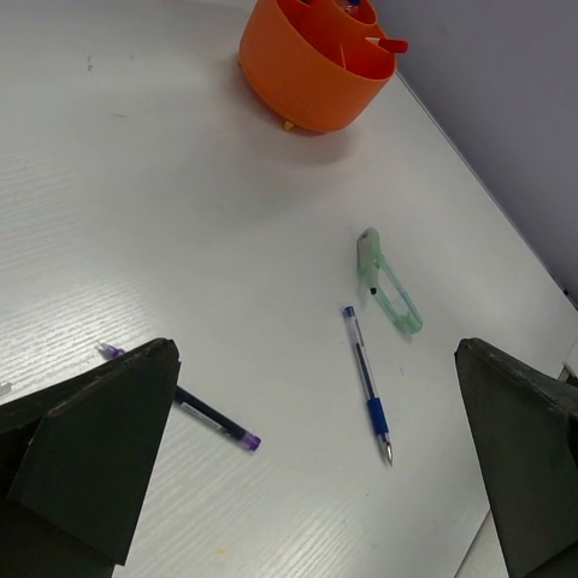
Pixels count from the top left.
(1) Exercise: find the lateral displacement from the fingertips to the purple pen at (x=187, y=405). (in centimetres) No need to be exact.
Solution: 9cm to the left
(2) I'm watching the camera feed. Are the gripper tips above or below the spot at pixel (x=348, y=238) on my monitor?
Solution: below
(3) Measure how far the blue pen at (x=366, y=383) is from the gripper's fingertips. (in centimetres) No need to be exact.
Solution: 25cm
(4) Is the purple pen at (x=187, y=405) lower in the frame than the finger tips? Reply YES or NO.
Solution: YES
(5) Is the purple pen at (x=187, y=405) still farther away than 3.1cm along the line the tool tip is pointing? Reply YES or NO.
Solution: YES
